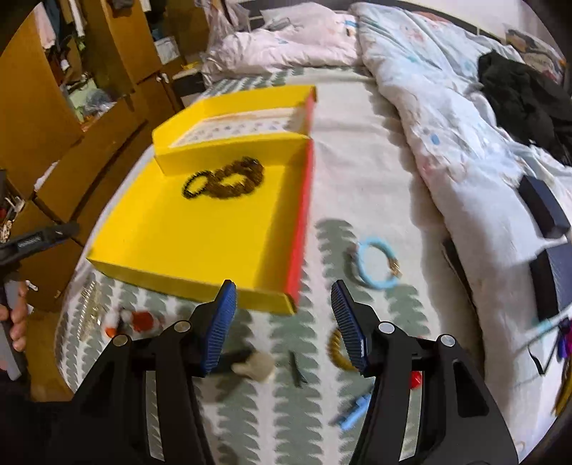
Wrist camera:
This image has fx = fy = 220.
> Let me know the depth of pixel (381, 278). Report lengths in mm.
Pixel (381, 278) sits about 231 mm away.
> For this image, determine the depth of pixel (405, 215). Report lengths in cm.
Somewhere near 28.0 cm.
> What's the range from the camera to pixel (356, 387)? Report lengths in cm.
Its depth is about 16.7 cm.
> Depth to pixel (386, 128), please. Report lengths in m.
About 0.393 m from the camera.
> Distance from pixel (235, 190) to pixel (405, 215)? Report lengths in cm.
About 25.4 cm apart.
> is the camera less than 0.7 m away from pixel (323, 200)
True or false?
True.
